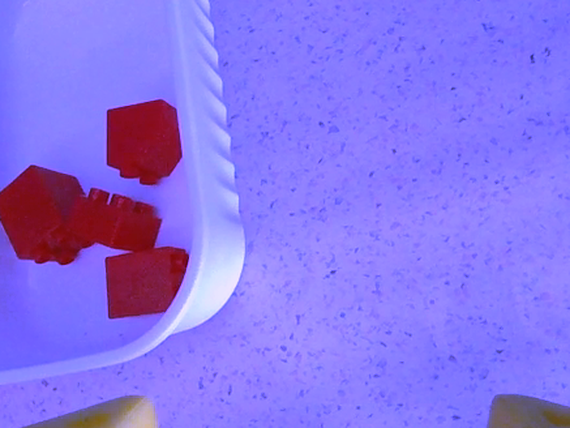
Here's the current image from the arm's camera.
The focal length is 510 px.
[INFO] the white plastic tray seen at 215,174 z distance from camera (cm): 22
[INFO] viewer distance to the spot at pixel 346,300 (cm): 23
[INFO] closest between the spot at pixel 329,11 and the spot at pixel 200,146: spot at pixel 200,146
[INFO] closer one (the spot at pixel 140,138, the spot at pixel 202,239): spot at pixel 202,239
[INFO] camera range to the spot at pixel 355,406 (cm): 23
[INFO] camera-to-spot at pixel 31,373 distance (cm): 21
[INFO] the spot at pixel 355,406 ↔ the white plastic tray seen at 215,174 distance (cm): 12
